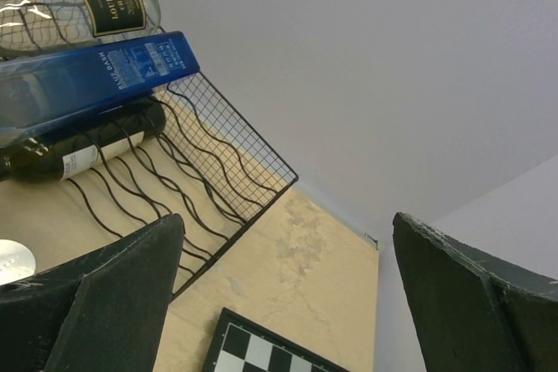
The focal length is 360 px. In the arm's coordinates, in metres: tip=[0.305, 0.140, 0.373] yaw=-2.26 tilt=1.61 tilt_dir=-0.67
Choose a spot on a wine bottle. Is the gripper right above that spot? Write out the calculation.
Wine bottle: pixel (39, 17)
Spot straight below the gripper: below the image
Error right in the image ≈ -0.196 m
Error up in the image ≈ 0.287 m
Image right, in the arm's axes = (cos(yaw), sin(yaw)) = (cos(-2.26), sin(-2.26)) = (-0.636, -0.772)
Image up, in the arm's axes = (-sin(yaw), cos(yaw)) = (0.772, -0.636)
Move = error right × image right + error up × image up = -0.196 × (-0.636, -0.772) + 0.287 × (0.772, -0.636) = (0.346, -0.031) m
Goal = tip + move = (0.305, 0.140) + (0.346, -0.031) = (0.651, 0.109) m
Length of the move = √(0.346² + (-0.031)²) = 0.347 m
Lined up (within 0.02 m)? 0.347 ≥ 0.02, so no
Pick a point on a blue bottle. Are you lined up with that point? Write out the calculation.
Blue bottle: pixel (4, 101)
Spot straight below the gripper: below the image
Error right in the image ≈ -0.171 m
Error up in the image ≈ 0.176 m
Image right, in the arm's axes = (cos(yaw), sin(yaw)) = (cos(-2.26), sin(-2.26)) = (-0.636, -0.772)
Image up, in the arm's axes = (-sin(yaw), cos(yaw)) = (0.772, -0.636)
Move = error right × image right + error up × image up = -0.171 × (-0.636, -0.772) + 0.176 × (0.772, -0.636) = (0.245, 0.020) m
Goal = tip + move = (0.305, 0.140) + (0.245, 0.020) = (0.550, 0.160) m
Length of the move = √(0.245² + 0.020²) = 0.246 m
Lined up (within 0.02 m)? 0.246 ≥ 0.02, so no
